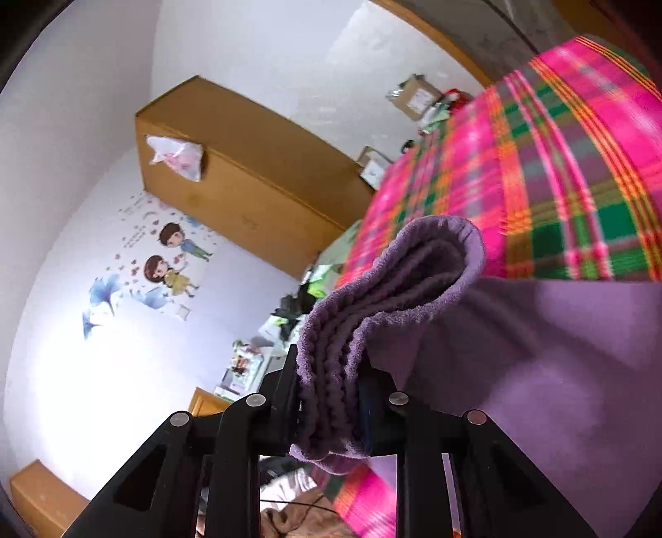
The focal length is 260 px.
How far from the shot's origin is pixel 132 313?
138.7 centimetres

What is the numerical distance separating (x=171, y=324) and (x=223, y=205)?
891 millimetres

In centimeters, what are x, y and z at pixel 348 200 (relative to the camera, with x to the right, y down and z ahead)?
(10.5, -48.5, 142.4)

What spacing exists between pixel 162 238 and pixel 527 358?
6.872 ft

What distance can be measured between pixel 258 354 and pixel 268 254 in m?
0.765

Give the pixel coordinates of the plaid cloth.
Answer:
(558, 165)

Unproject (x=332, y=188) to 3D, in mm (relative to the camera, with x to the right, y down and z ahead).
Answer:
(16, -548, 1393)

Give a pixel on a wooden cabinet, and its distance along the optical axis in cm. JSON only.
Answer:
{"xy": [231, 173], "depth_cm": 119.5}

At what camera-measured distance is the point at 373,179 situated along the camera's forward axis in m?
1.469

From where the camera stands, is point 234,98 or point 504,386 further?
point 234,98

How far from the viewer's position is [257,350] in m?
1.495

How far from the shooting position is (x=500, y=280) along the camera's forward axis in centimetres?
18.4

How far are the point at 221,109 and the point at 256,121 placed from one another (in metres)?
0.242

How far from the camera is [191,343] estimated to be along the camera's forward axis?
5.068 feet

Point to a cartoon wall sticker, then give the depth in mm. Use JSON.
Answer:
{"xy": [165, 265], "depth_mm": 1597}

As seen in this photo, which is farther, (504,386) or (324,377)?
(504,386)

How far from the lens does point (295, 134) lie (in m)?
1.384

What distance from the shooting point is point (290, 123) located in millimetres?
1397

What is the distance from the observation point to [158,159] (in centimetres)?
106.9

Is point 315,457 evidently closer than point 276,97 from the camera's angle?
Yes
